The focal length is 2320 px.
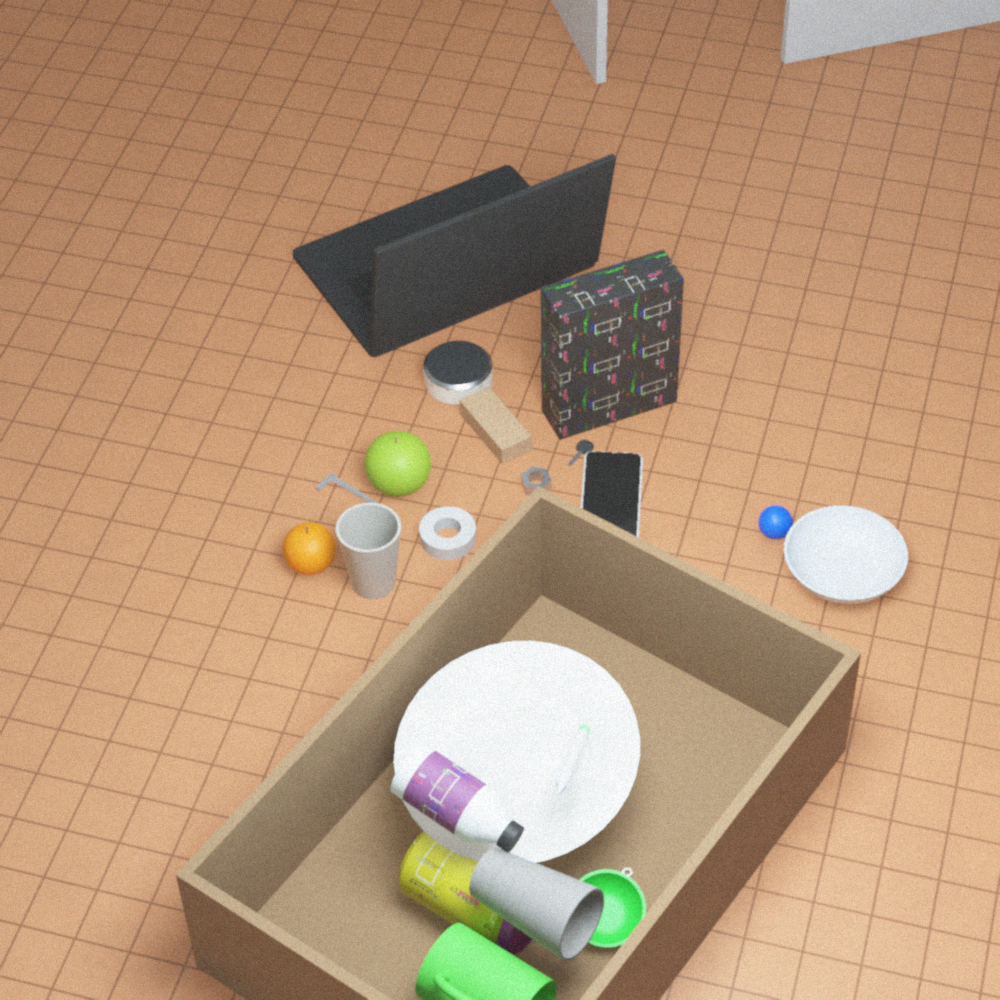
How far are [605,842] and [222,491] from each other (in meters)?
0.66

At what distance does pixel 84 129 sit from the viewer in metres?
3.19

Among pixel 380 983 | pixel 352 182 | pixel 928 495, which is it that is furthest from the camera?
pixel 352 182

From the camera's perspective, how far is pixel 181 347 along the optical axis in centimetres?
290.8

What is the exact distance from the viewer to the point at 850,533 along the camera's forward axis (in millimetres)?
2668

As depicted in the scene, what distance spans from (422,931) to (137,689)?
0.45 meters

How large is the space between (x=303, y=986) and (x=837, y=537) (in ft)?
2.82

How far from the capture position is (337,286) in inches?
116.50

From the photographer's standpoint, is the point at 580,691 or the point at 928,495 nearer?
the point at 580,691

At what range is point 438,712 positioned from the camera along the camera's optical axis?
2.40m

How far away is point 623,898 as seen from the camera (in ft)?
7.69

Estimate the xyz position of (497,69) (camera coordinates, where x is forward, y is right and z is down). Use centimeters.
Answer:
(326.6, -0.4, -60.6)

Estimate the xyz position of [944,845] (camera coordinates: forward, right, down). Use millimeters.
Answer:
(2401, 460, 358)

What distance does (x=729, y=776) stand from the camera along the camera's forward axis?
2.46 m

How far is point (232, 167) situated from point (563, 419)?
2.209 feet

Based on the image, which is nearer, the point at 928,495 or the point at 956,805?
the point at 956,805

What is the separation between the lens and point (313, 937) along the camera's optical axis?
7.673 feet

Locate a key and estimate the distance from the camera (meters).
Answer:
[581,450], 2.775 meters
